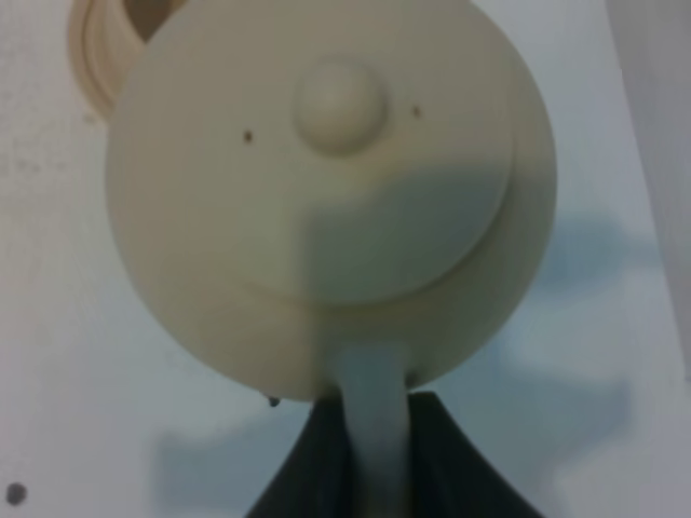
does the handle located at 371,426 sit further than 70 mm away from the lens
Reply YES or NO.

YES

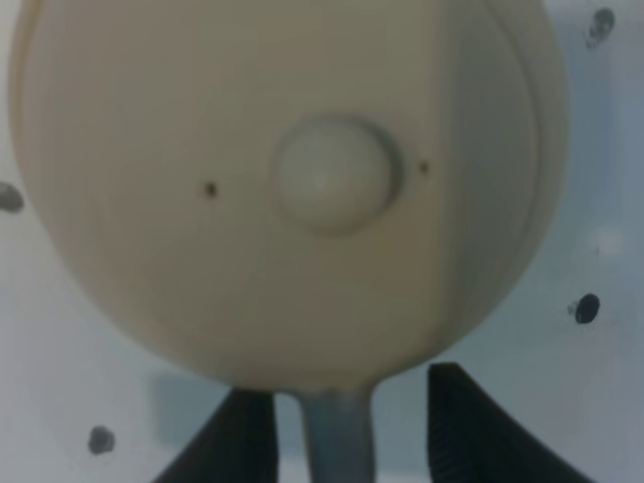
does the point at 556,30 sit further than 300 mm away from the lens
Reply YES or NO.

NO

